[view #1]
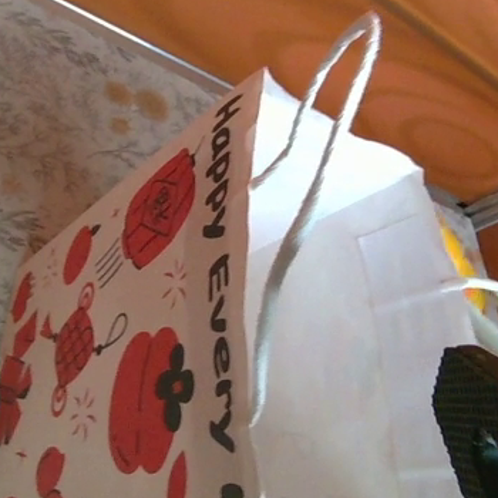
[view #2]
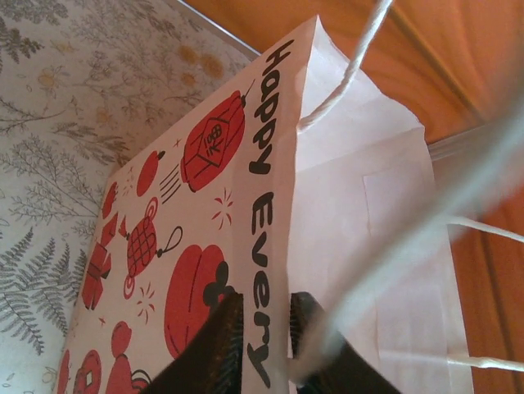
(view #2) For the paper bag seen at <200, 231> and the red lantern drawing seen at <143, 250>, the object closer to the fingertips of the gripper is the paper bag.
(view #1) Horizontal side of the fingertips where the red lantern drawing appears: left
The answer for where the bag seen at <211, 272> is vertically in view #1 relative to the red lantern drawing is up.
